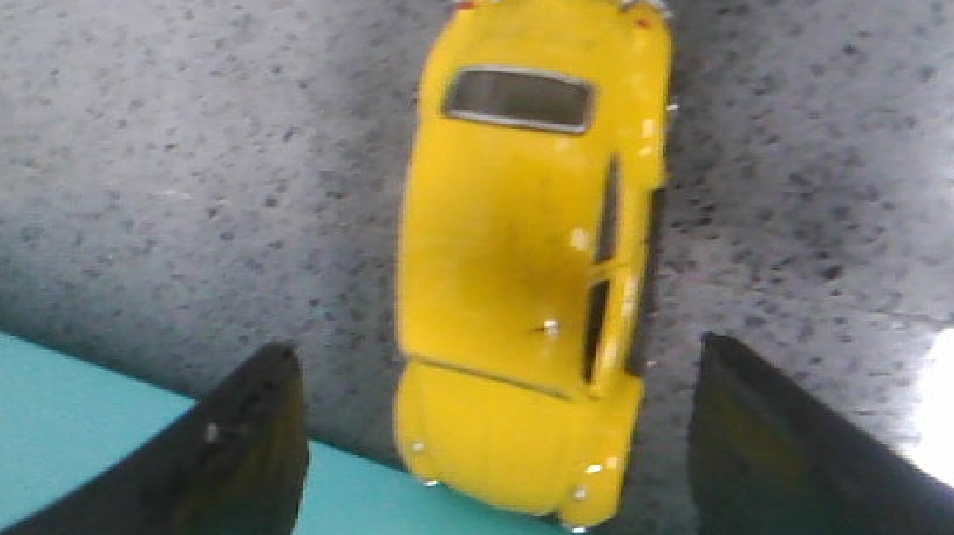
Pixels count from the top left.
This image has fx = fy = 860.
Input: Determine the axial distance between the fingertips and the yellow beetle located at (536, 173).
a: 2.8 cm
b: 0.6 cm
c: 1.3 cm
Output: a
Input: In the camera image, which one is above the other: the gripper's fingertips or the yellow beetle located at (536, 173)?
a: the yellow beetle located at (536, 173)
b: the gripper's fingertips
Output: a
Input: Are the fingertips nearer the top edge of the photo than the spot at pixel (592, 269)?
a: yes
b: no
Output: b
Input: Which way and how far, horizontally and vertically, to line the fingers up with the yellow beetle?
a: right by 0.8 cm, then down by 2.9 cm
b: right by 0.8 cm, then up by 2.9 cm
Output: b
